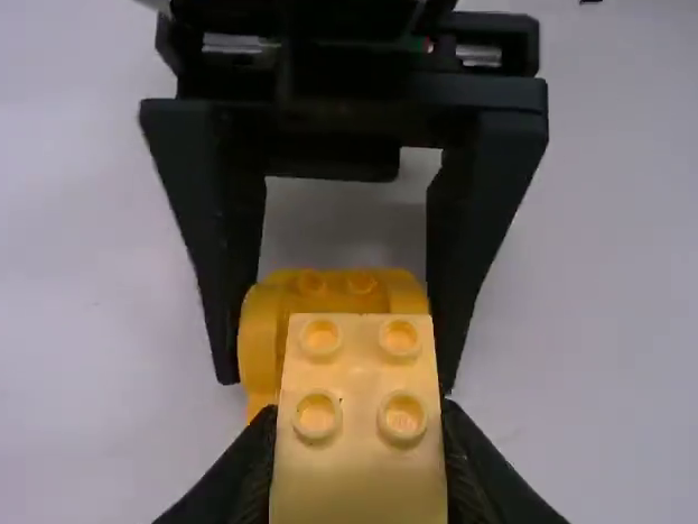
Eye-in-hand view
<question>How far away does pixel column 528, row 324 sit from the point where this was shot?
[a] 9.7 cm
[b] 6.0 cm
[c] 15.6 cm</question>
<answer>c</answer>
<question>Tell me: pixel column 551, row 26 or pixel column 159, row 285, which is nearer the camera?
[a] pixel column 159, row 285
[b] pixel column 551, row 26</question>
<answer>a</answer>
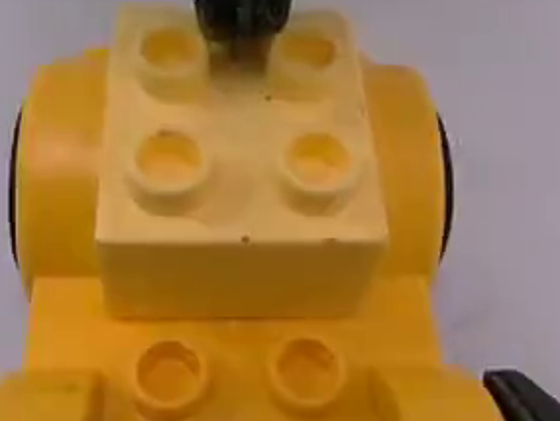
<question>How far away does pixel column 111, row 217 sit from the point where this was shot?
[a] 17.4 cm
[b] 8.2 cm</question>
<answer>b</answer>
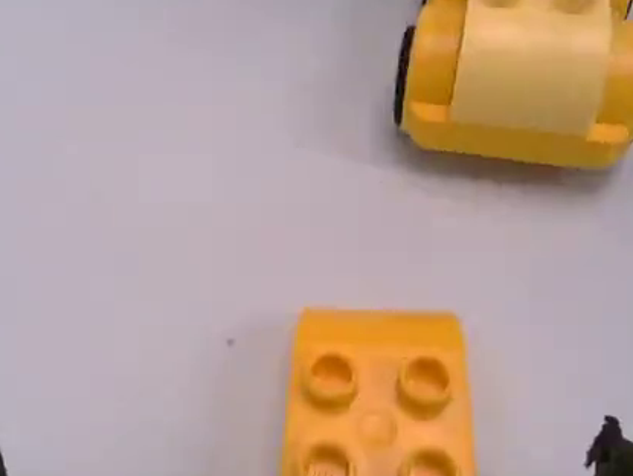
<question>How far away does pixel column 162, row 225 sit from the point where this was shot?
[a] 2.1 cm
[b] 8.1 cm
[c] 4.1 cm
[d] 15.7 cm</question>
<answer>d</answer>
